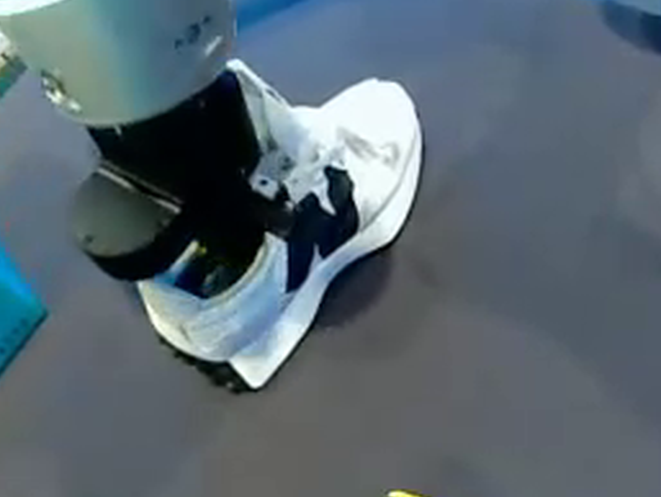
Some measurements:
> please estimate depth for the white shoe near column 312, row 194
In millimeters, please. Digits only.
385
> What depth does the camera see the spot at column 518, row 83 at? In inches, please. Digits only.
19.1
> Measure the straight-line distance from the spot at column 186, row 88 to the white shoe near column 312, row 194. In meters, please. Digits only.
0.174
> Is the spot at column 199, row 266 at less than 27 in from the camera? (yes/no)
Yes
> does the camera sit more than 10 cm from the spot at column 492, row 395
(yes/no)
Yes
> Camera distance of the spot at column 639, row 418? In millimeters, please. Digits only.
301
